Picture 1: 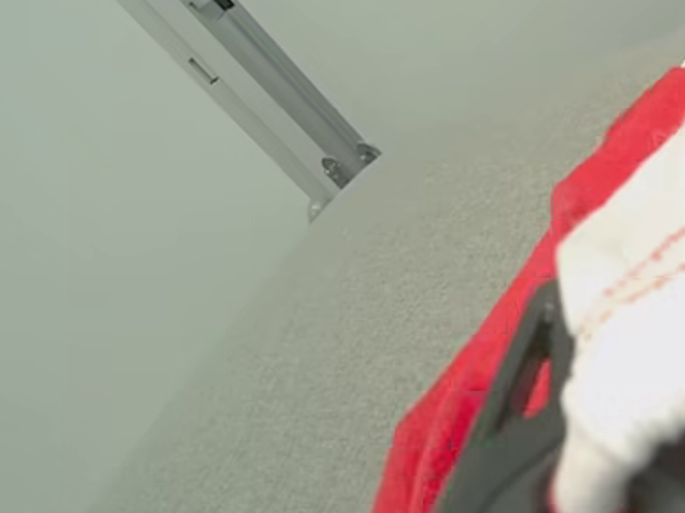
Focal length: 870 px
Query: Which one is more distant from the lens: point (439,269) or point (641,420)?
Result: Point (439,269).
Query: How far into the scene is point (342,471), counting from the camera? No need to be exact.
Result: Around 365 millimeters.
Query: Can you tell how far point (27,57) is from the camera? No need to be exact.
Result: Around 957 millimeters.
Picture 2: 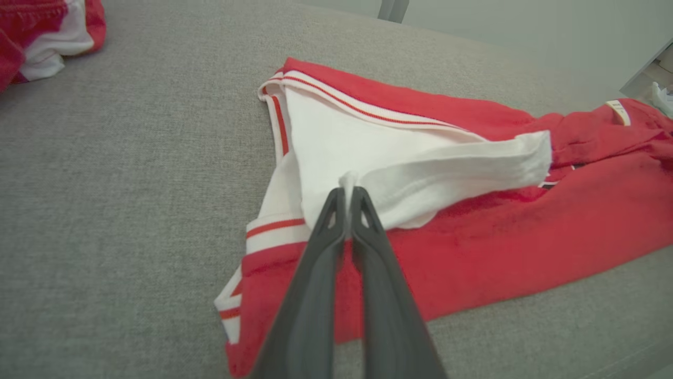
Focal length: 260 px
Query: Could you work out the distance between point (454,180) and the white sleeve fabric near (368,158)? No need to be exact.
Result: Around 49 millimeters.
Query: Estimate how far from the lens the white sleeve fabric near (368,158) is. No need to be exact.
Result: Around 149 millimeters.
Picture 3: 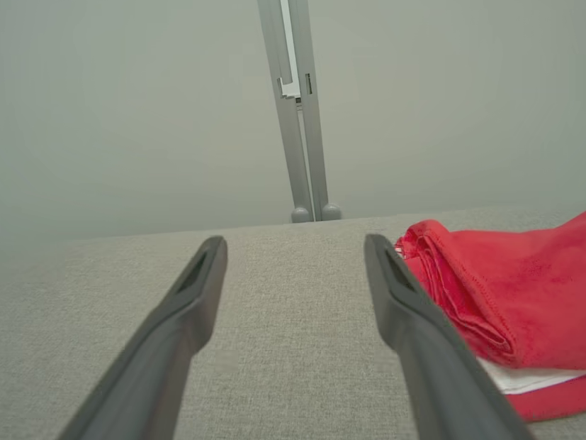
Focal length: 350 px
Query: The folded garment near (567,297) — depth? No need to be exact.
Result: Around 229 millimeters.
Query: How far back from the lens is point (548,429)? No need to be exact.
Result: Around 195 millimeters.
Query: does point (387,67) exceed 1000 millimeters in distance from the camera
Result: No.
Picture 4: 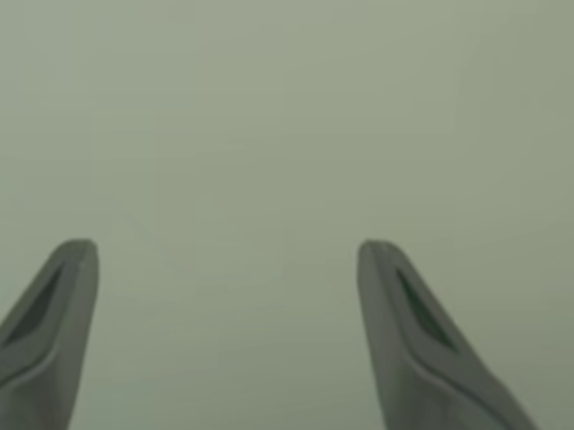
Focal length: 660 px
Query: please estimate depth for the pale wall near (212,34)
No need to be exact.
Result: Around 627 millimeters.
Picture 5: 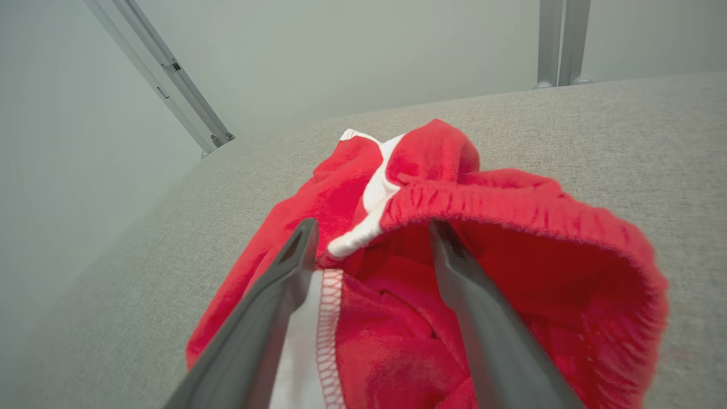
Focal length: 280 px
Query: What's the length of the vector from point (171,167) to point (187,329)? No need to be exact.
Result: Around 754 millimeters.
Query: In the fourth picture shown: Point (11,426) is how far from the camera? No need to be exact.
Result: Around 72 millimeters.
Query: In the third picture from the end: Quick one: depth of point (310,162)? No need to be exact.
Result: Around 699 millimeters.
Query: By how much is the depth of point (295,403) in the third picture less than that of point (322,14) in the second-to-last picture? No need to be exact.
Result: 392 millimeters.
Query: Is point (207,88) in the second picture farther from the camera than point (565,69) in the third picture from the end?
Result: No.
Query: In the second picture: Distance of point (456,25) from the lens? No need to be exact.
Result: Around 720 millimeters.
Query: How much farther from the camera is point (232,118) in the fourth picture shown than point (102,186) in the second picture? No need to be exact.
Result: 530 millimeters.
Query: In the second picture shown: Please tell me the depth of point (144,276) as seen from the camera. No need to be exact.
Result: Around 108 millimeters.
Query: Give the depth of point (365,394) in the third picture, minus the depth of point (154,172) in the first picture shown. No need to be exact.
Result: -788 millimeters.
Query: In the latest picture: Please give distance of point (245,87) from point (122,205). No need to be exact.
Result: Around 459 millimeters.
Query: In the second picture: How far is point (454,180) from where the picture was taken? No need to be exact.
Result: Around 141 millimeters.
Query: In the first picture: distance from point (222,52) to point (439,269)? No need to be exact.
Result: Around 729 millimeters.
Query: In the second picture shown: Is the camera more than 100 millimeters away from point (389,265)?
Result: No.
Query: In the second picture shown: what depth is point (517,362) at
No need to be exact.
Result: Around 133 millimeters.
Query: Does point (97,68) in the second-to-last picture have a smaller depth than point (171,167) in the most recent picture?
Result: Yes.
